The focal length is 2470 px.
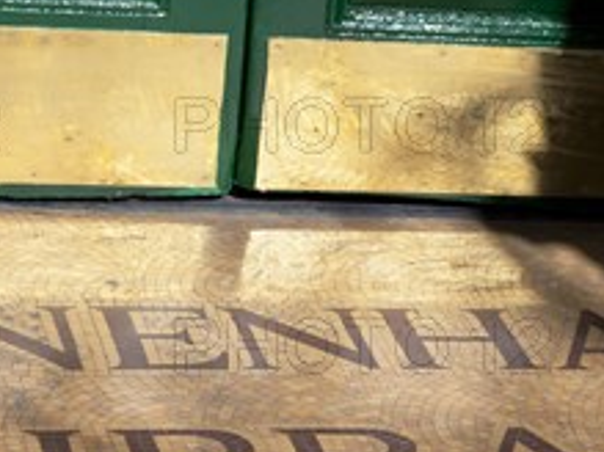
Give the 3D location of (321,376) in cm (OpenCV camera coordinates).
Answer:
(4, 27, 450)

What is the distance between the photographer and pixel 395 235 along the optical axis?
16.8 ft

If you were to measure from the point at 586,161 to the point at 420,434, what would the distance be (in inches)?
43.2

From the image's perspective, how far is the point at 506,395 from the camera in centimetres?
449

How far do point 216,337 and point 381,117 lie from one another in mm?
737

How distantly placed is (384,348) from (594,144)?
0.84 m

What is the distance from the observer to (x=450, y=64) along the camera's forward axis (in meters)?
5.09

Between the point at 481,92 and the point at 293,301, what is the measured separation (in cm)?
68

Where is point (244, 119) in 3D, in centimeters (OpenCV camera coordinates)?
(-12, -22, 510)

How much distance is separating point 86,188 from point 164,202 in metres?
0.17

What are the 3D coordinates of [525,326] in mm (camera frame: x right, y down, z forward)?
(431, 194, 4763)

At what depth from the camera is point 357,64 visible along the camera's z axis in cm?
506

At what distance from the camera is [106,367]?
4468mm

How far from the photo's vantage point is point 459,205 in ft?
17.3

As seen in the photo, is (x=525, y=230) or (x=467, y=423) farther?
(x=525, y=230)

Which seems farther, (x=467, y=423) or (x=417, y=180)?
(x=417, y=180)

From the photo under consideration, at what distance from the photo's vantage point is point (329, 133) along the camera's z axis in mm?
5117

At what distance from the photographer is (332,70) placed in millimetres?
5060

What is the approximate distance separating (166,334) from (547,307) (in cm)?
78

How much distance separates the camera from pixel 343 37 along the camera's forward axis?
198 inches
